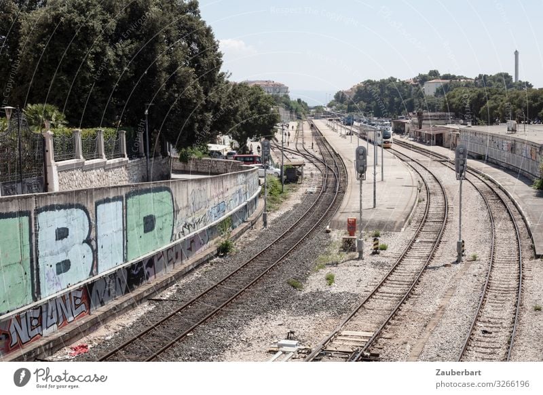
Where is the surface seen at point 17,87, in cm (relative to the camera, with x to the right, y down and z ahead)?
(-1259, -546, 3488)

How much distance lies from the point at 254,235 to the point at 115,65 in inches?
461

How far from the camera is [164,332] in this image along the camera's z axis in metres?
16.8

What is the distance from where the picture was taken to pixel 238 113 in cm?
4744

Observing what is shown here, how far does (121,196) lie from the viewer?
1898 centimetres

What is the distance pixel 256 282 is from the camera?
73.6ft

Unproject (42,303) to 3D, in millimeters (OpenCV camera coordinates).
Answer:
(-4894, 2255, 15039)

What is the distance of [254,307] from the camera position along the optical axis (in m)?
19.4

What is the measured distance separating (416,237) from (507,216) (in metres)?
7.04

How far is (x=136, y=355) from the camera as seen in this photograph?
1489cm

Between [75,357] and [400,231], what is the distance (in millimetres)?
20568

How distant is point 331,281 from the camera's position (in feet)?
73.7

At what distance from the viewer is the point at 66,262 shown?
53.0 feet

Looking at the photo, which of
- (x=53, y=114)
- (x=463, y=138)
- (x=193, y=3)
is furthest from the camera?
(x=463, y=138)

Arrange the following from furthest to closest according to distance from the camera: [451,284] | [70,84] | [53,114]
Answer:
[70,84] → [53,114] → [451,284]

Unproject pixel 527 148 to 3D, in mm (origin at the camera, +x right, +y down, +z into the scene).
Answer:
(18186, -3502, 50094)

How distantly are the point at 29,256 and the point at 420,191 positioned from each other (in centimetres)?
3503

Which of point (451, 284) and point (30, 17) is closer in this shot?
point (451, 284)

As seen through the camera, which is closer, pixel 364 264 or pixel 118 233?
pixel 118 233

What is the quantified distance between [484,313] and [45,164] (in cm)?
1398

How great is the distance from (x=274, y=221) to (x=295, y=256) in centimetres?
921

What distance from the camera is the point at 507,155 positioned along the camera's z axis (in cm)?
5631

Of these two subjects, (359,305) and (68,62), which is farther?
(68,62)
